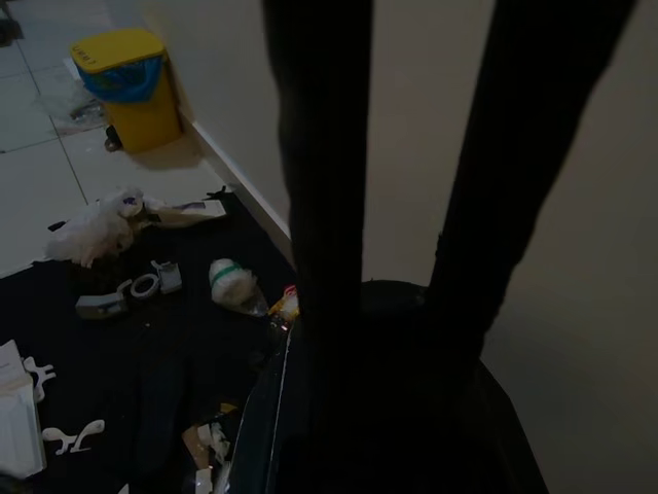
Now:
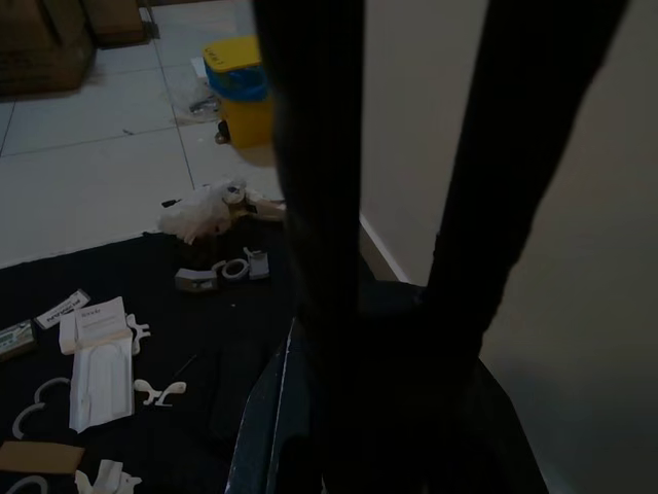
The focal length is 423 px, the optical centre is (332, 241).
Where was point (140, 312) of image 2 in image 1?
[39, 353]
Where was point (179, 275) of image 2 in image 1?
[80, 303]
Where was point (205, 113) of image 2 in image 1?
[89, 119]
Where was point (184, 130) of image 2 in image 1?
[68, 140]
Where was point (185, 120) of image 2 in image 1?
[67, 130]
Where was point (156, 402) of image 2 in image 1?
[72, 449]
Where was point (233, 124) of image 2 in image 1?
[122, 128]
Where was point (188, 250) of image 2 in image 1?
[88, 274]
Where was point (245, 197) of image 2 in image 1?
[144, 206]
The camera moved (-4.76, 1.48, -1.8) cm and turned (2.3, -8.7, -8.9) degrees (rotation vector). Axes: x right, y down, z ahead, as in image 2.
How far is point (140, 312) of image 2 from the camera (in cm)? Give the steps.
Match in image 1: (39, 353)
Lens distortion: small
Without the rotation = (39, 353) rotated by (-2.3, 8.7, 8.9) degrees = (110, 322)
Disparity in x = 110 - 140 = -30 px
Pixels from centre = 110 - 332 = -222 px
Depth = (focal length × move right - pixels from centre × move ahead) / disparity = (423 × (-4.76) - (-222) × (-1.8)) / (-30) = (-2013.48 - 399.6) / (-30) = -2413.08 / (-30) = 80.4 cm
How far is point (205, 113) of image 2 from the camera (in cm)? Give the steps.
Match in image 1: (89, 119)
Lens distortion: small
Without the rotation = (89, 119) rotated by (-2.3, 8.7, 8.9) degrees = (188, 116)
Disparity in x = 188 - 205 = -17 px
Pixels from centre = 188 - 332 = -144 px
Depth = (focal length × move right - pixels from centre × move ahead) / disparity = (423 × (-4.76) - (-144) × (-1.8)) / (-17) = (-2013.48 - 259.2) / (-17) = -2272.68 / (-17) = 133.7 cm
